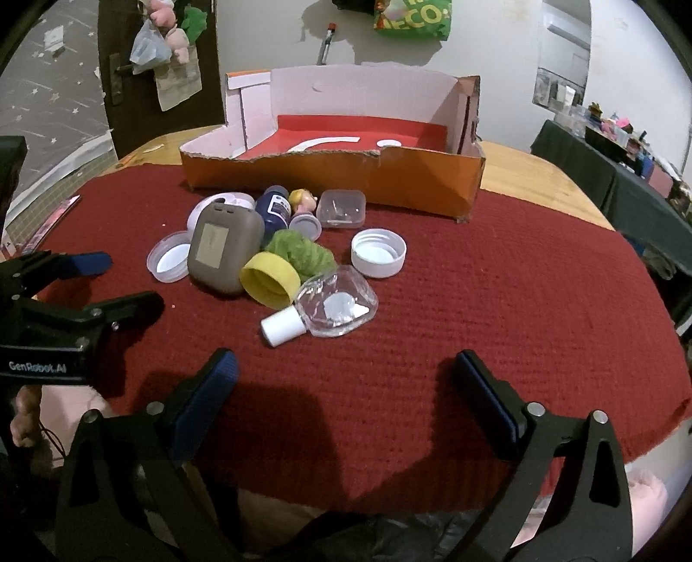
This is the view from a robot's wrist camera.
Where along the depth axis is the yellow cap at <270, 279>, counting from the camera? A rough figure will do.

0.12 m

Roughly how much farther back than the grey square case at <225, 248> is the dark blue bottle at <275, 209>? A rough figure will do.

0.03 m

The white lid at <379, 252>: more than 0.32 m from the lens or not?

no

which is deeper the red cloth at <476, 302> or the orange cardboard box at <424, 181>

the orange cardboard box

